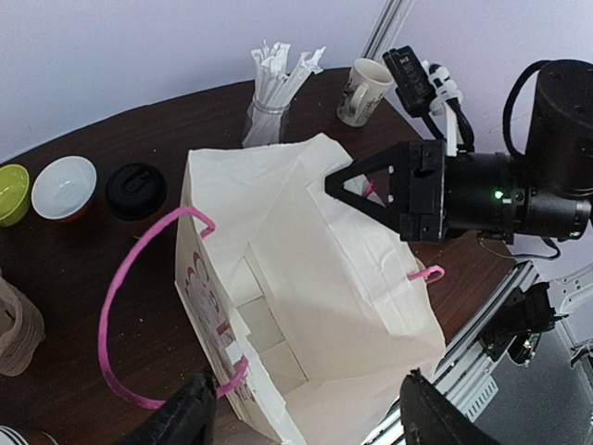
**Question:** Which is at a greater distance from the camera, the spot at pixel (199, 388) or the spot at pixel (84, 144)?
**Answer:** the spot at pixel (84, 144)

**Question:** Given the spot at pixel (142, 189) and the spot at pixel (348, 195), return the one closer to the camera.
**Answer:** the spot at pixel (348, 195)

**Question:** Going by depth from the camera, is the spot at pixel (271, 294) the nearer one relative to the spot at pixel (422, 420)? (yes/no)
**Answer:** no

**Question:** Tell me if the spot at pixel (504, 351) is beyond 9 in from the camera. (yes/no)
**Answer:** yes

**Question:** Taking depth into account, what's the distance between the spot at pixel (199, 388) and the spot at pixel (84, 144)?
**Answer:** approx. 23.4 in

